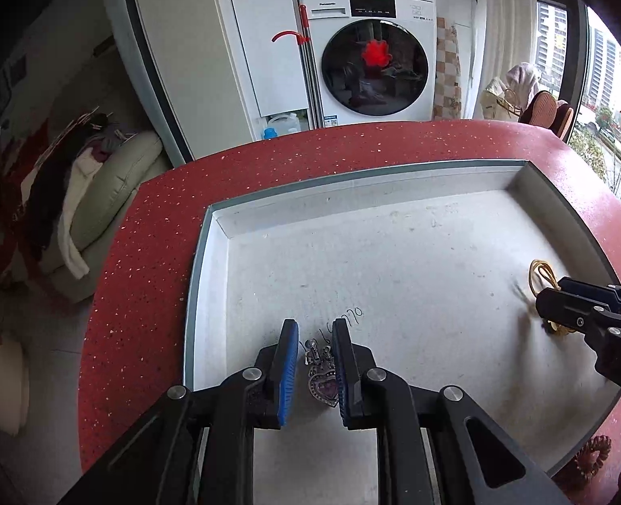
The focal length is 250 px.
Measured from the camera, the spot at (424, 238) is 160 millimeters away.
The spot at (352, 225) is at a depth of 176 millimeters.
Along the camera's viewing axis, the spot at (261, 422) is 60 millimeters out.
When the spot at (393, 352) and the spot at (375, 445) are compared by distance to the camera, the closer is the spot at (375, 445).
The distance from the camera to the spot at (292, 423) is 102 millimeters.
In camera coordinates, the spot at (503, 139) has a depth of 250 millimeters.
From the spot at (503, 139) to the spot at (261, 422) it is 409 millimeters.
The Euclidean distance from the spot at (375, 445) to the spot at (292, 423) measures 43 millimeters.
